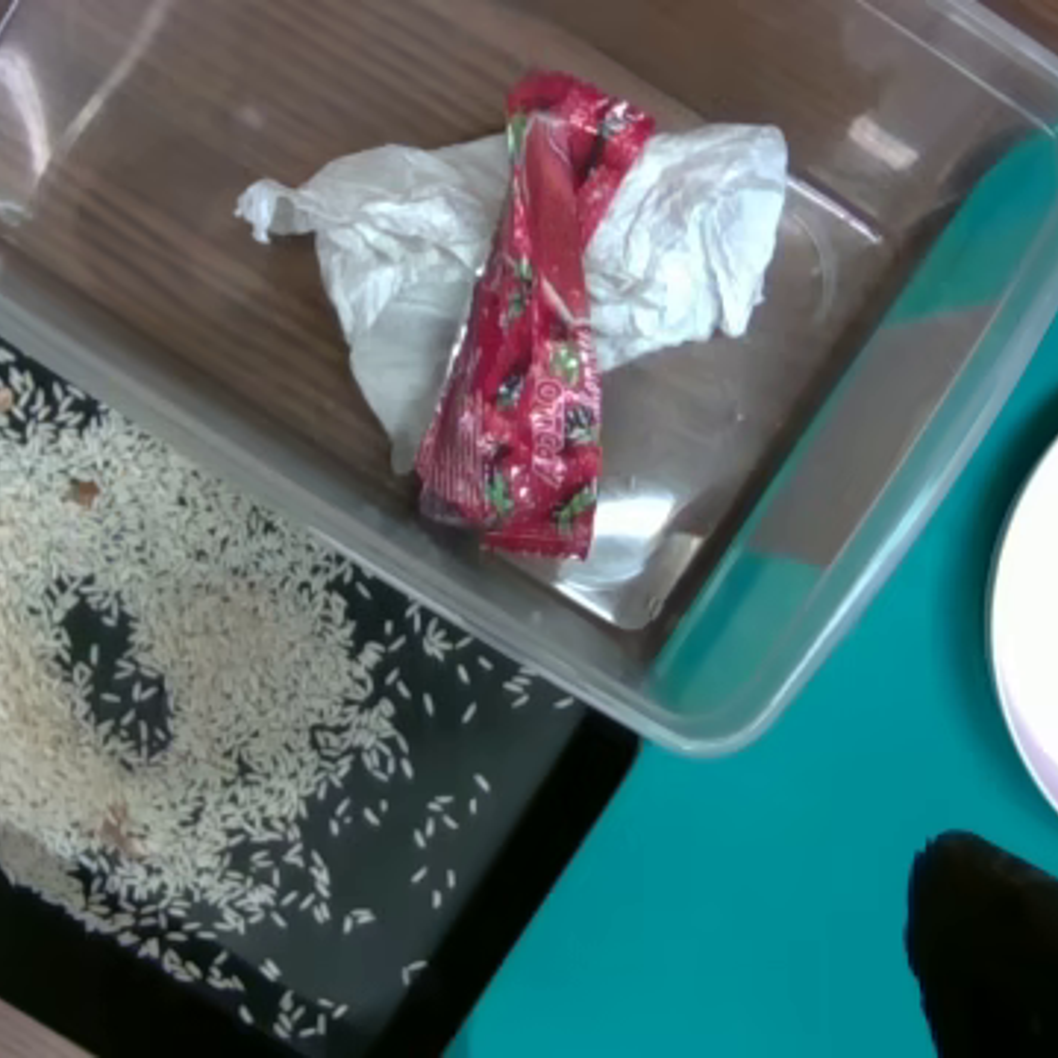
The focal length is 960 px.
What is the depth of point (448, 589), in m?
0.231
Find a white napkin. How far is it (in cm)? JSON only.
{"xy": [401, 207], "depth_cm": 26.0}
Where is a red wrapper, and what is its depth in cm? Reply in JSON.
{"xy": [509, 442], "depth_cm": 26.8}
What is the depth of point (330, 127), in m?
0.314
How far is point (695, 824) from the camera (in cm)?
32.3
